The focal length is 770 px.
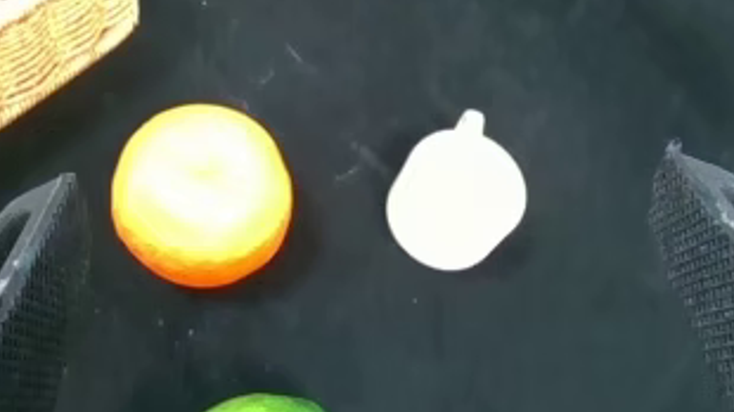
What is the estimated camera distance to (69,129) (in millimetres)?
343

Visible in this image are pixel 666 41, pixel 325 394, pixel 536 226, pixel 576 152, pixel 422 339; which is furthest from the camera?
pixel 666 41

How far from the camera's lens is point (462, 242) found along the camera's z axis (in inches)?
13.31

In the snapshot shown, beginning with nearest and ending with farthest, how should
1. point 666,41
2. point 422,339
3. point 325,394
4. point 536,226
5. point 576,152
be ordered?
point 325,394 → point 422,339 → point 536,226 → point 576,152 → point 666,41

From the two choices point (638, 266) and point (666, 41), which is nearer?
point (638, 266)

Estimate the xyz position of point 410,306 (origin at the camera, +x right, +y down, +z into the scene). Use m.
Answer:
(0.019, 0.045, 0.344)

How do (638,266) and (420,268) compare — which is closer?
(420,268)

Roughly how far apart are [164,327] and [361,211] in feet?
0.347

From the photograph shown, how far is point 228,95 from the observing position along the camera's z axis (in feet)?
1.224

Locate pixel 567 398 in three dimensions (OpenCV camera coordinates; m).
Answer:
(0.087, 0.085, 0.342)

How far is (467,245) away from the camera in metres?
0.339

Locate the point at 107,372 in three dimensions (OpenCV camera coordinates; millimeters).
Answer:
(-104, 67, 299)

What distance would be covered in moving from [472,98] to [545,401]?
16.1 centimetres

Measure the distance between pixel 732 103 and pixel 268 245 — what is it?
0.301 metres

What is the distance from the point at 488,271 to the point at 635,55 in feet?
0.598

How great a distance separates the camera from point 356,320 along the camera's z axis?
33.4 centimetres

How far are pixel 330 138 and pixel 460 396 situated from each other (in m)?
0.136

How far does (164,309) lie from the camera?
31.6 cm

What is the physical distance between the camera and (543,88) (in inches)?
16.89

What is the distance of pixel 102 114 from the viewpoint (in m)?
0.351

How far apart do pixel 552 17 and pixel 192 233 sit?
0.897 feet

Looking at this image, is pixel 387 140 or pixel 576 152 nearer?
pixel 387 140

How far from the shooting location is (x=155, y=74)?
1.207 feet
